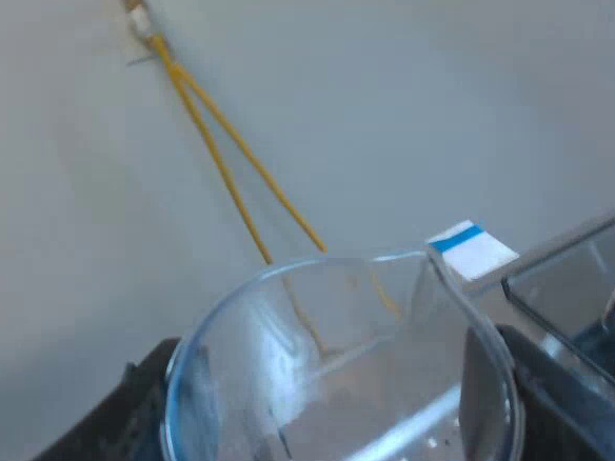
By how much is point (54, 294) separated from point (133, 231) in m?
0.16

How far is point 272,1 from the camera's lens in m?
1.01

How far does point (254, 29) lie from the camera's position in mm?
1014

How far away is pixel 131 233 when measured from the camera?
1.06 metres

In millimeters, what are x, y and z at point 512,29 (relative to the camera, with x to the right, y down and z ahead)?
(379, -371, 1188)

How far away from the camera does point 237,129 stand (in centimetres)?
106.9

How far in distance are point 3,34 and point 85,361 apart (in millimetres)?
550

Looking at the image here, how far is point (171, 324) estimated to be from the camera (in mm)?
1155

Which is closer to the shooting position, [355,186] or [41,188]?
[41,188]

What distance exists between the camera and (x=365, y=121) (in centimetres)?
115.3

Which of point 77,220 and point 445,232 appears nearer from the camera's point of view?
point 445,232

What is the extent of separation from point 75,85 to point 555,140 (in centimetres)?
93.8

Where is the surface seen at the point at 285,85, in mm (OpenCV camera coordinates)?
(-36, -242, 1071)

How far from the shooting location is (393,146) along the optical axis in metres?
1.19

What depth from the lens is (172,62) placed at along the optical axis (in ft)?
2.95

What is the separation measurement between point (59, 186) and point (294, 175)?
386 millimetres
